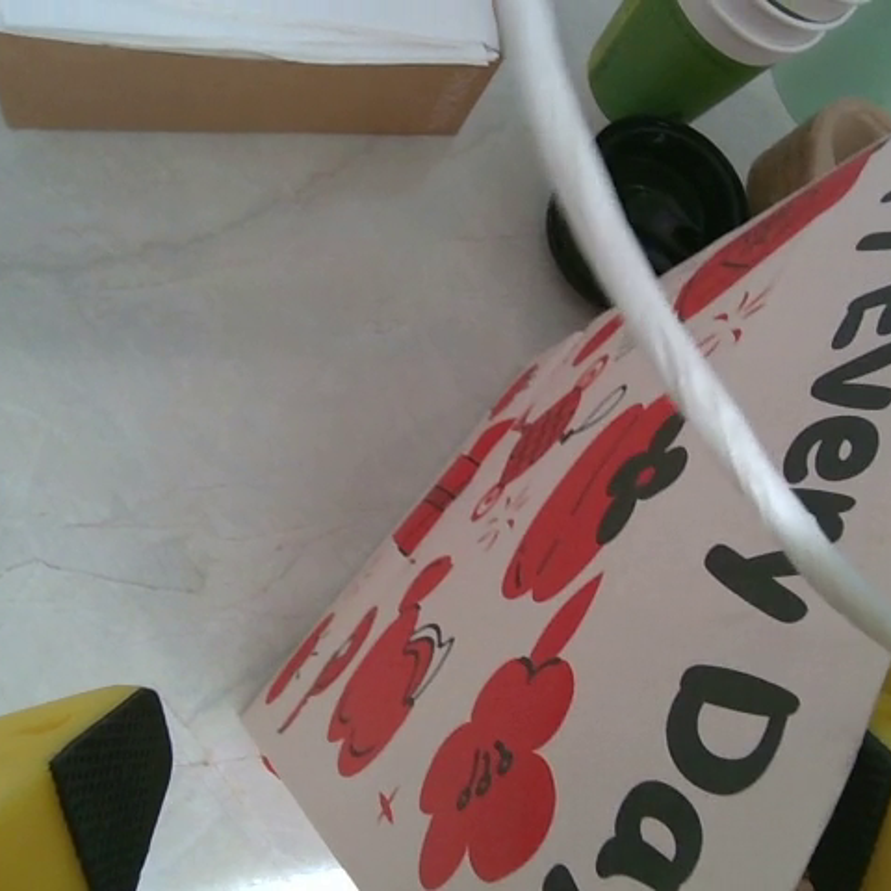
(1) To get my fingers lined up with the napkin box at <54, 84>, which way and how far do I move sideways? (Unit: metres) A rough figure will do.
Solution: left by 0.16
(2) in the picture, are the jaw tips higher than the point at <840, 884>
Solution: yes
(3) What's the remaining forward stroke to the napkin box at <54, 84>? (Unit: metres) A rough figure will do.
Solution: 0.24
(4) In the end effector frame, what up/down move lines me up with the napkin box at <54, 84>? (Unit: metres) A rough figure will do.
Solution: up by 0.08
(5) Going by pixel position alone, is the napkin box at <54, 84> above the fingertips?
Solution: yes
